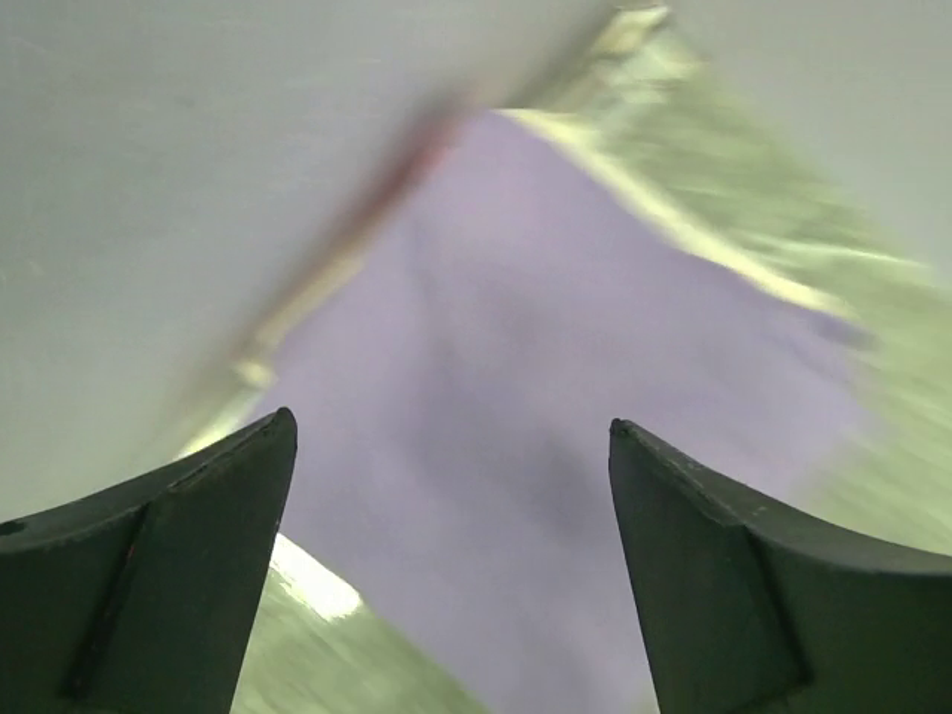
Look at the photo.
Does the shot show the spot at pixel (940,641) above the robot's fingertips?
no
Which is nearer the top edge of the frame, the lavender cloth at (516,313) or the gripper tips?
the lavender cloth at (516,313)
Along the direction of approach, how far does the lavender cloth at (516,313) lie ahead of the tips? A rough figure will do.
12 cm
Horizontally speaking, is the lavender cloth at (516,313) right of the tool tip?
yes
